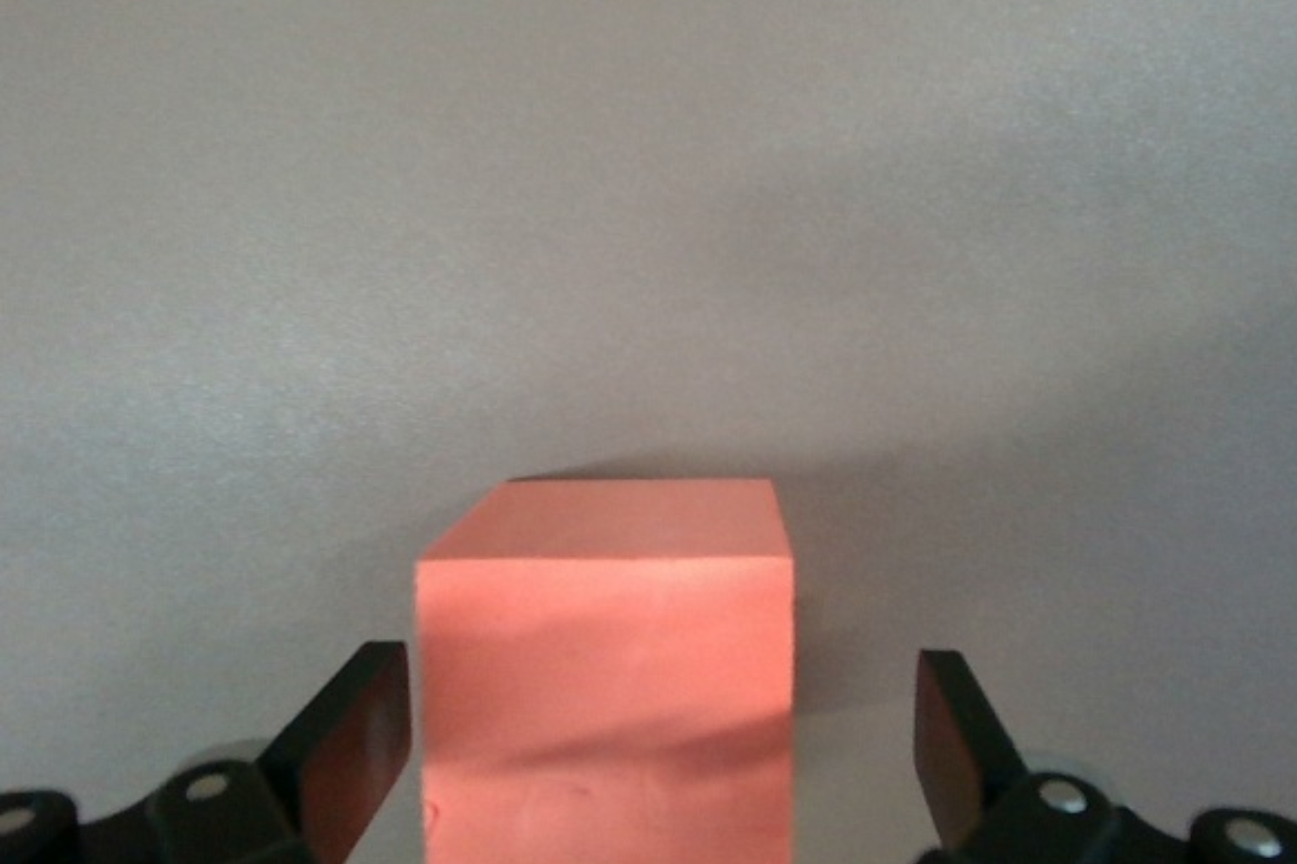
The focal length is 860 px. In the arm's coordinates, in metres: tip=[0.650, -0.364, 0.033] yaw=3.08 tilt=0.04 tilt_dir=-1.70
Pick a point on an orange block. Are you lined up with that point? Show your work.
Orange block: at (607, 649)
Where the gripper would land: (663, 692)
Error right in the image ≈ -0.007 m
Error up in the image ≈ 0.018 m
Image right, in the arm's axes = (cos(yaw), sin(yaw)) = (cos(3.08), sin(3.08)) = (-0.998, 0.062)
Image up, in the arm's axes = (-sin(yaw), cos(yaw)) = (-0.062, -0.998)
Move = error right × image right + error up × image up = -0.007 × (-0.998, 0.062) + 0.018 × (-0.062, -0.998) = (0.006, -0.018) m
Target = tip + move = (0.650, -0.364) + (0.006, -0.018) = (0.656, -0.382) m
Length of the move = √(0.006² + (-0.018)²) = 0.019 m
Lined up (within 0.02 m)? 0.019 < 0.02, so yes
